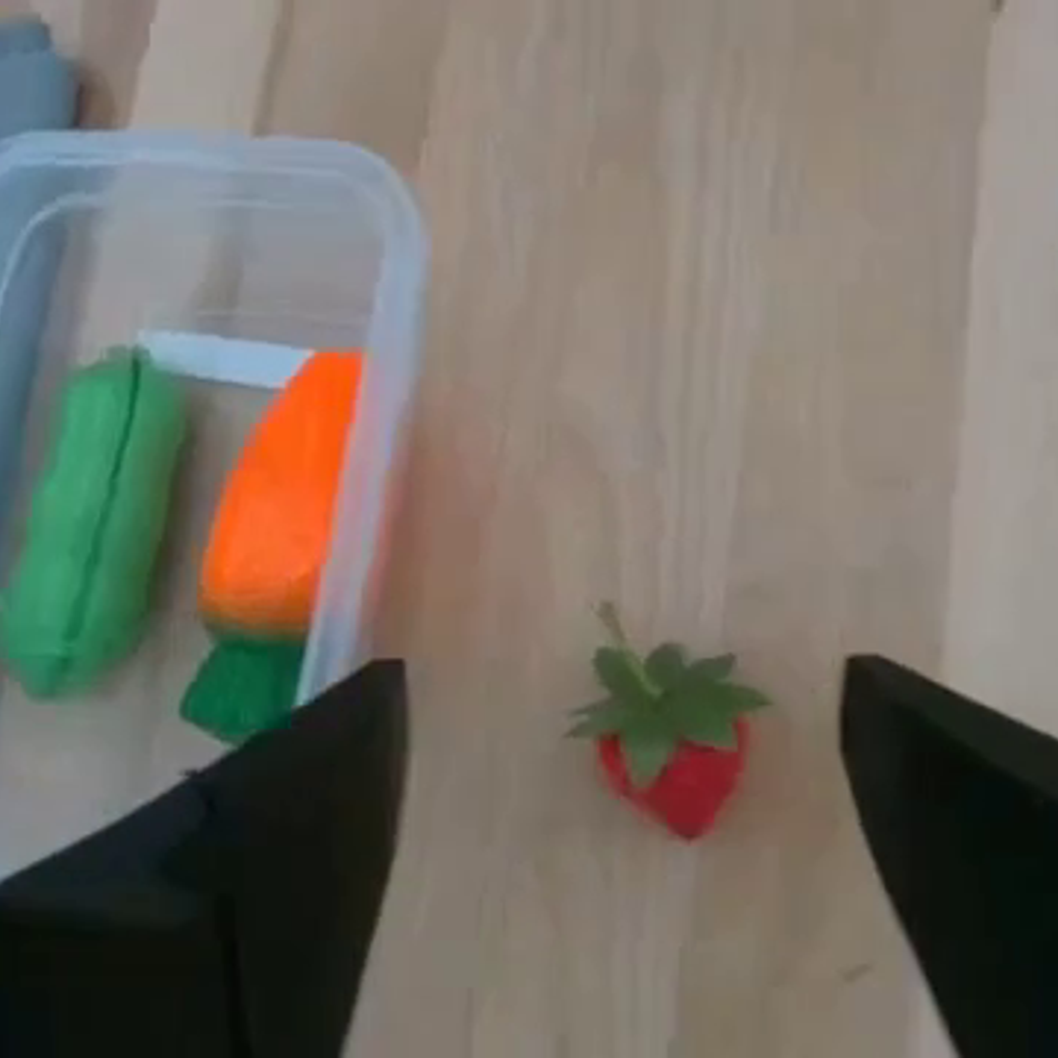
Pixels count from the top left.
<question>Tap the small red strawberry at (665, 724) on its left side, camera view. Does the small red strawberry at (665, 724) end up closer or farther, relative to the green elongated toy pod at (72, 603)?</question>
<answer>Farther.</answer>
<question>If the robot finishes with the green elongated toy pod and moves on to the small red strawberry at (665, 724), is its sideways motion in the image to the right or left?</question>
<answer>Right.</answer>
